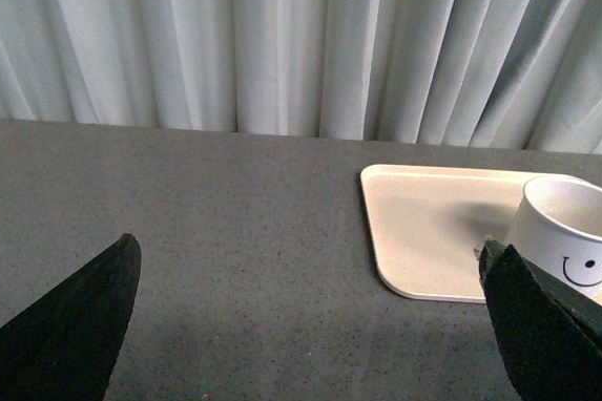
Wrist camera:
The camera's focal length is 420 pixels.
Measured along the approach axis, the fingertips are short of the mug at (557, 230) by 19.5cm.
With respect to the fingers, the mug at (557, 230) is located on the right.
